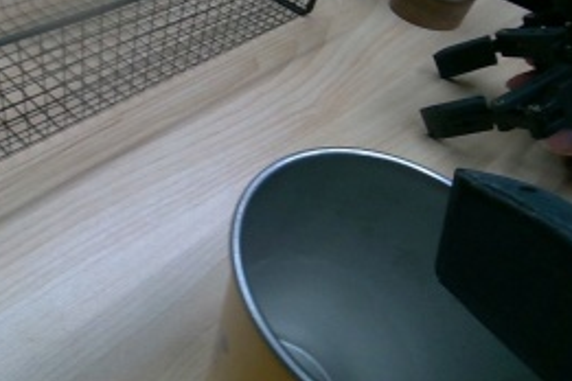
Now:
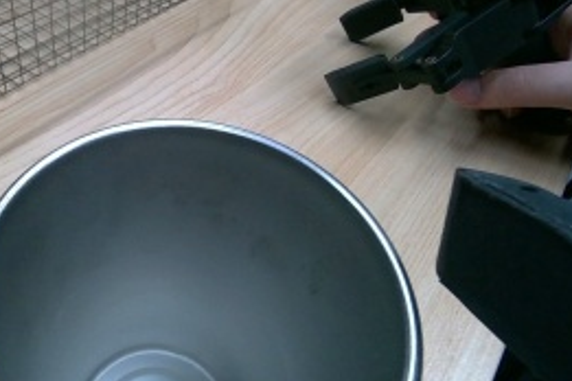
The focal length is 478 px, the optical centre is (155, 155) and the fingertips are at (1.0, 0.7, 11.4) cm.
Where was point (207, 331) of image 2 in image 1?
[329, 327]
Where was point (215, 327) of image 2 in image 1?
[341, 324]
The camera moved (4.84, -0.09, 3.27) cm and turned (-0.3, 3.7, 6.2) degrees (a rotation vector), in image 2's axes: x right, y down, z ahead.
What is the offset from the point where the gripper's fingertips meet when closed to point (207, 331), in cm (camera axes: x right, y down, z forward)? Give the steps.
In image 1: (329, 327)
Lens distortion: small
With the camera's turn undone = (329, 327) rotated by (0.3, -3.7, -6.2) degrees = (311, 303)
Shift in x = 311 - 207 = 104 px
Pixels from centre = 311 - 155 = 156 px
Depth = (focal length * move right - pixels from centre * move ahead) / shift = (478 * 4.84 - 156 * 3.27) / 104 = (2313.52 - 510.12) / 104 = 1803.4 / 104 = 17.3 cm
Right of the camera = (x - centre x) * depth / focal length = (207 - 155) * 17.3 / 478 = 1.9 cm
Down from the camera = (y - centre y) * depth / focal length = (331 - 155) * 17.3 / 478 = 6.4 cm
From the fingertips = (right, down, depth) - fingertips = (1.9, 6.4, 17.3) - (1.0, 0.7, 11.4) = (0.9, 5.7, 5.9) cm
If I closed now, would that point be between the fingertips? no
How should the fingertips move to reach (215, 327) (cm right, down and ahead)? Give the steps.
In image 1: (341, 324)
Lens distortion: small
With the camera's turn undone = (341, 324) rotated by (0.3, -3.7, -6.2) degrees = (322, 298)
Shift in x = 322 - 215 = 107 px
Pixels from centre = 322 - 155 = 167 px
Depth = (focal length * move right - pixels from centre * move ahead) / shift = (478 * 4.84 - 167 * 3.27) / 107 = (2313.52 - 546.09) / 107 = 1767.43 / 107 = 16.5 cm
Right of the camera = (x - centre x) * depth / focal length = (215 - 155) * 16.5 / 478 = 2.1 cm
Down from the camera = (y - centre y) * depth / focal length = (327 - 155) * 16.5 / 478 = 5.9 cm
From the fingertips = (right, down, depth) - fingertips = (2.1, 5.9, 16.5) - (1.0, 0.7, 11.4) = (1.1, 5.2, 5.1) cm
If I closed now, would that point be between the fingertips? no
